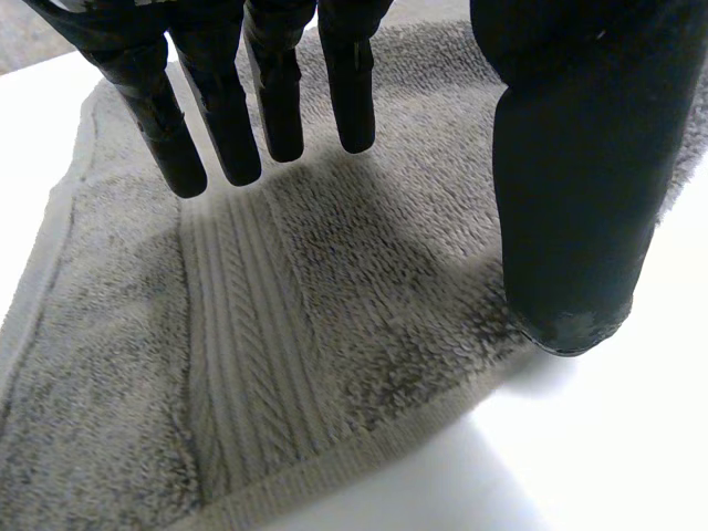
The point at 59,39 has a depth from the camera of 610 mm.
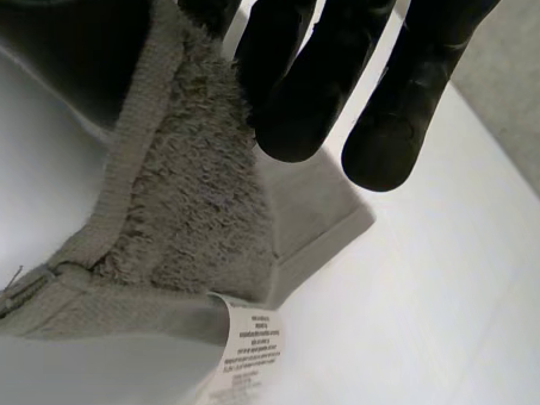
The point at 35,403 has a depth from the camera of 236 mm.
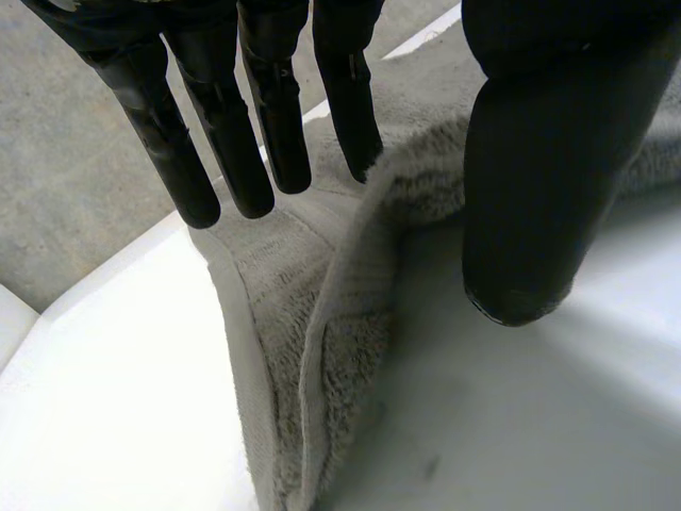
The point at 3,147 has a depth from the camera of 526 mm.
